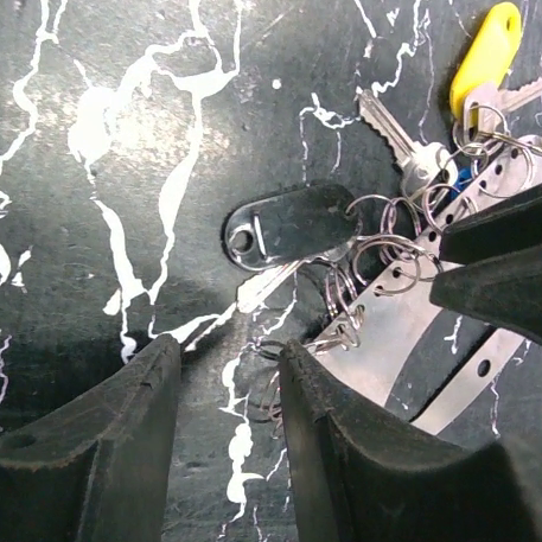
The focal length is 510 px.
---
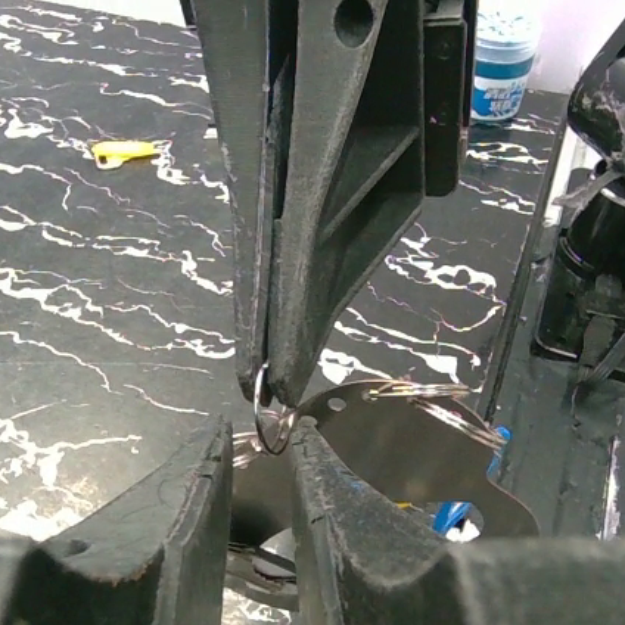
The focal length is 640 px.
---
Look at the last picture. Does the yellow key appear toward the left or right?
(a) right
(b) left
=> b
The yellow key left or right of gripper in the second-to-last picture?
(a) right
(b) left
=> a
